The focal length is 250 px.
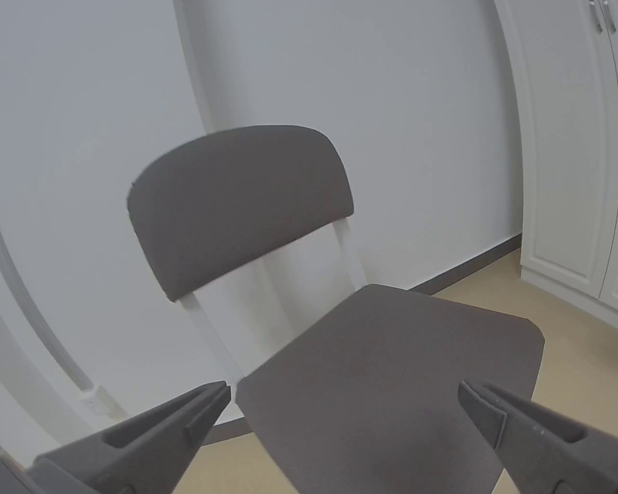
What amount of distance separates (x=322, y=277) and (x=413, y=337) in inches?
23.09

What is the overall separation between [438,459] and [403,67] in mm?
1078

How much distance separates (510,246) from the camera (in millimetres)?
1144

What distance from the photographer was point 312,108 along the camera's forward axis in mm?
754

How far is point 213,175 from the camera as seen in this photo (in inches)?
13.90

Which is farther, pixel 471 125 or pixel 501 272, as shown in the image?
pixel 501 272

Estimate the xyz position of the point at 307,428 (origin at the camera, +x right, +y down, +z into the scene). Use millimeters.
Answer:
(-8, 227, 269)

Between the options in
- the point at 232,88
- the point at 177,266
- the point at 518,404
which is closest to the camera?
the point at 518,404

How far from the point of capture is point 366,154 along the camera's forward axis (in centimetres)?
83.6

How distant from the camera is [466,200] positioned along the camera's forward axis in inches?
38.87

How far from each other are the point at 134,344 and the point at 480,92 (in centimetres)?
154.2

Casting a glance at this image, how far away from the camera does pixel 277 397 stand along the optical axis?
32.8 cm

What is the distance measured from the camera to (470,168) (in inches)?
37.12

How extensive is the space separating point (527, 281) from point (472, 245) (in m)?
0.327

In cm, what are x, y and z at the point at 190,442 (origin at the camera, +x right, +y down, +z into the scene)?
(-4.1, 6.3, 6.5)

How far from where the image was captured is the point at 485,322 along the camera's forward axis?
12.66 inches

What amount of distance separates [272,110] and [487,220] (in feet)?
3.571

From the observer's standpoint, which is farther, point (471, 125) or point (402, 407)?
point (471, 125)

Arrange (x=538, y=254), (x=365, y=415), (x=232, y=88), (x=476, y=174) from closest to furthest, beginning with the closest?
(x=365, y=415) → (x=232, y=88) → (x=538, y=254) → (x=476, y=174)

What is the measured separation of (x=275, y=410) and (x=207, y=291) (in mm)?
337

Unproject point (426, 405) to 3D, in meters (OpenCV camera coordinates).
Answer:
(0.137, 0.190, 0.243)

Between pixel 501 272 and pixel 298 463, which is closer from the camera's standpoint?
pixel 298 463

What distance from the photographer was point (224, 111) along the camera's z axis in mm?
700
